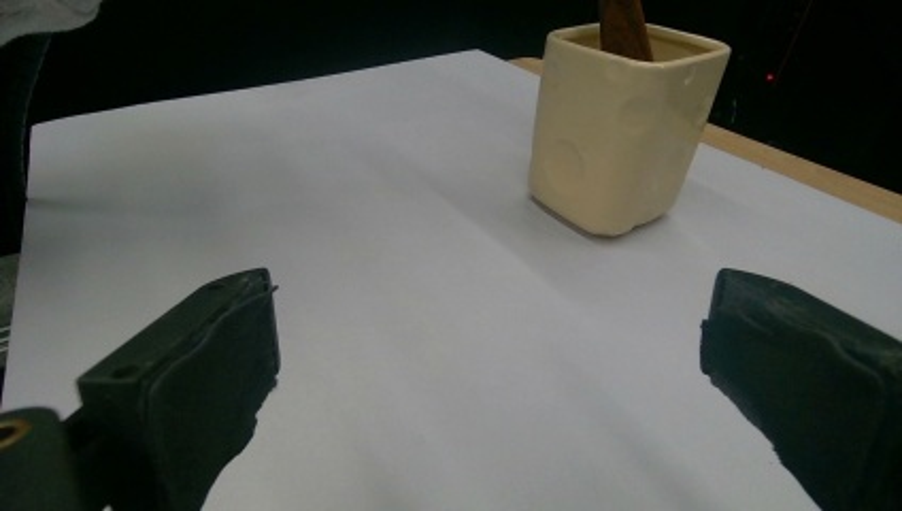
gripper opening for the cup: 100 mm
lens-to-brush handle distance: 252 mm
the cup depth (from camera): 239 mm
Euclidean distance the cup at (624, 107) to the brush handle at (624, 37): 45 mm
